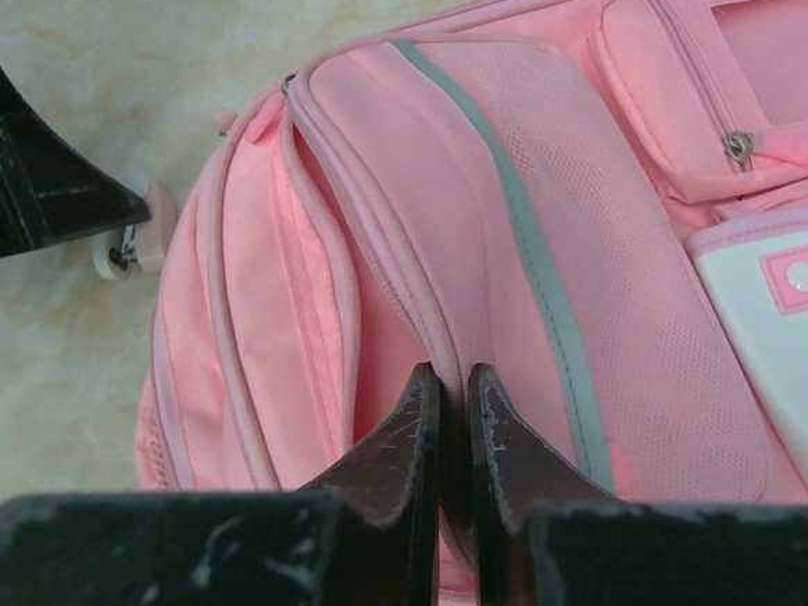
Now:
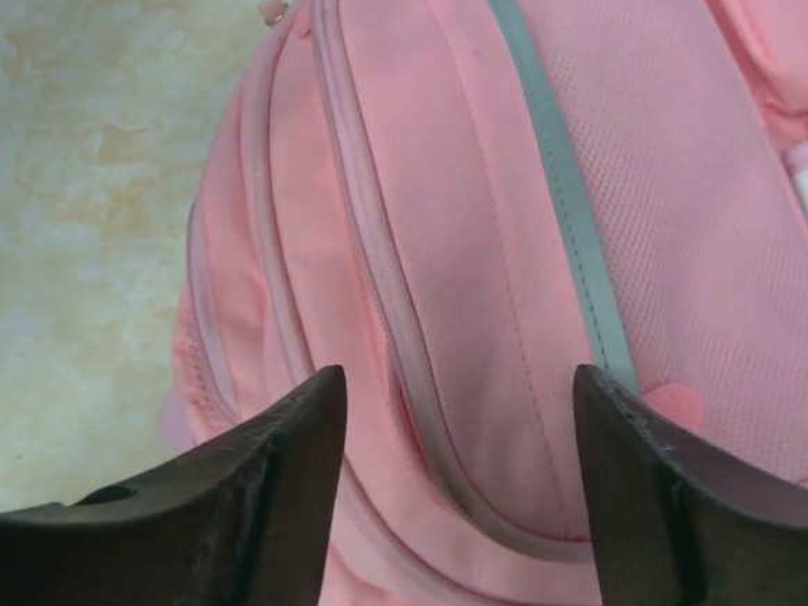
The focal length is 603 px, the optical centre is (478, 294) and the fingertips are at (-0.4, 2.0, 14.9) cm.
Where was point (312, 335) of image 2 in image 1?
[268, 426]
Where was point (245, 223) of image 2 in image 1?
[204, 318]
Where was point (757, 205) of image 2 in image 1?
[667, 286]
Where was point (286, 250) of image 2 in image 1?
[241, 344]
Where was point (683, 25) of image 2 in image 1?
[594, 133]
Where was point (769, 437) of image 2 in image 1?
[688, 491]
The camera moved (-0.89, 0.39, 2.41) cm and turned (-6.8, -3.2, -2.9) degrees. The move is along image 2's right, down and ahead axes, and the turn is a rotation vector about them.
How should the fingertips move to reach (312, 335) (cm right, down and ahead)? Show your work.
Same point in image 1: (268, 426)
Lens distortion: small
Without the rotation = (268, 426) rotated by (6.8, 3.2, 2.9) degrees = (304, 341)
Shift in x = 304 - 312 = -8 px, too small to triangulate
Depth by eye ≈ 19.7 cm
Right of the camera = (x - centre x) * depth / focal length = (312 - 478) * 19.7 / 603 = -5.4 cm
Down from the camera = (y - centre y) * depth / focal length = (335 - 294) * 19.7 / 603 = 1.3 cm
Offset = (right, down, depth) - fingertips = (-5.4, 1.3, 19.7) - (-0.4, 2.0, 14.9) = (-5.0, -0.7, 4.8) cm
Is that point where the fingertips would close? no
